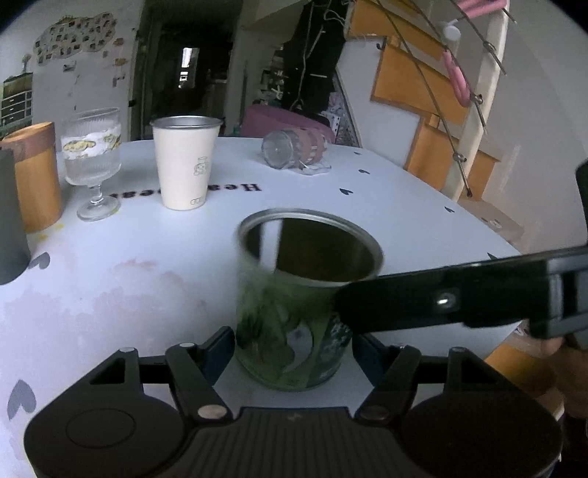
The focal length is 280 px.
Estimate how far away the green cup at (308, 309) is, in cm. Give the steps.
Real span ≈ 9.8 cm
Edge pixels: (307, 388), (310, 210)
Span in pixels = √((310 − 307)² + (388 − 210)²) = 178 px
Distance = focal length × real span / span in pixels = 280 × 9.8 / 178 = 15.4 cm
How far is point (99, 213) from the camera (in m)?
0.251
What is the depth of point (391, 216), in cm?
39.2
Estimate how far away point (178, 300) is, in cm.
19.0
